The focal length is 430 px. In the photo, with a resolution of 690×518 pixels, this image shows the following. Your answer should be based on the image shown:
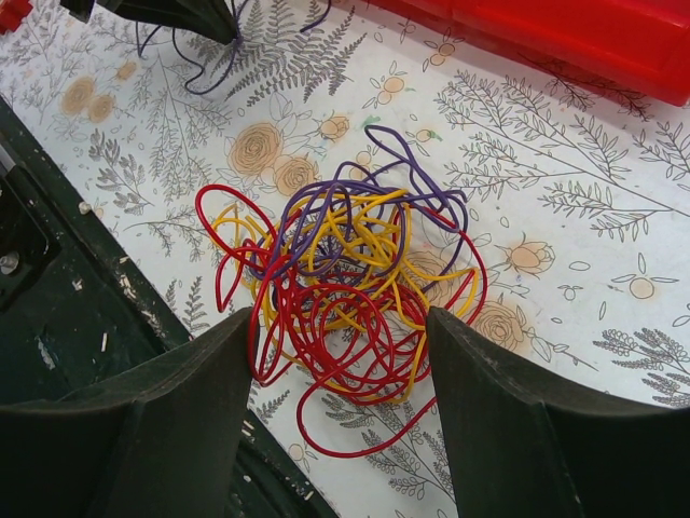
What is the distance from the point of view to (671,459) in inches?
1.66

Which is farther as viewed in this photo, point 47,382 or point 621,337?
point 47,382

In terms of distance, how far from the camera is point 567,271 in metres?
0.194

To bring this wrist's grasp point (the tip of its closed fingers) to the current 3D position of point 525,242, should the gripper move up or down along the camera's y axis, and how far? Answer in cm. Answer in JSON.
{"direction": "up", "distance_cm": 2.9}

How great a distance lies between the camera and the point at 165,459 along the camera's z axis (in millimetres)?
74

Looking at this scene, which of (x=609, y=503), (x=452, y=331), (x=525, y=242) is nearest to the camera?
(x=609, y=503)

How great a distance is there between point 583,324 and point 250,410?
0.568 ft

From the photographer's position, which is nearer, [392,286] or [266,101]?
[392,286]

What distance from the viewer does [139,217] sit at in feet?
0.992

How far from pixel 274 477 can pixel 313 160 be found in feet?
0.595

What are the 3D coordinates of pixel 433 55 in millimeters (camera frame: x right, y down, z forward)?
(53, -125, 253)

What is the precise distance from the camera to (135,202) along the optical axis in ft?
1.011

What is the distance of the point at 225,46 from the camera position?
0.323m

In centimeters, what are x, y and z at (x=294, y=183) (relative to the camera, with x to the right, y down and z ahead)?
(-3.1, -4.9, 26.2)

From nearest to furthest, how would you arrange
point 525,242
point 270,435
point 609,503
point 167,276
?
point 609,503, point 525,242, point 270,435, point 167,276

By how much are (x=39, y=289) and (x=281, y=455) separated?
0.240 metres

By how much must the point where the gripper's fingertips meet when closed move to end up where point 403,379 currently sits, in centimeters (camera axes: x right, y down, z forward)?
(2.7, 3.1, 3.3)

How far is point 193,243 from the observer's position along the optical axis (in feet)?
0.910

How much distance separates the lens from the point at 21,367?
0.988 ft

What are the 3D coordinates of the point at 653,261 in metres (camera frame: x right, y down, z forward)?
(0.134, -0.001, 0.182)

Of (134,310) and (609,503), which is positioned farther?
(134,310)

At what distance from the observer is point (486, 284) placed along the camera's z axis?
0.204 meters

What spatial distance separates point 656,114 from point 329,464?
0.230 meters

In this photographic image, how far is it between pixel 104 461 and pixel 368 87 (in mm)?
253

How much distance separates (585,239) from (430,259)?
0.072 meters

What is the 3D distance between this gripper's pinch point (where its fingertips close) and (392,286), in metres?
0.061

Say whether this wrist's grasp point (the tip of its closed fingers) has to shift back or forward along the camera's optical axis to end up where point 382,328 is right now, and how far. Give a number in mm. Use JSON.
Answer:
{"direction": "forward", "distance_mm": 64}
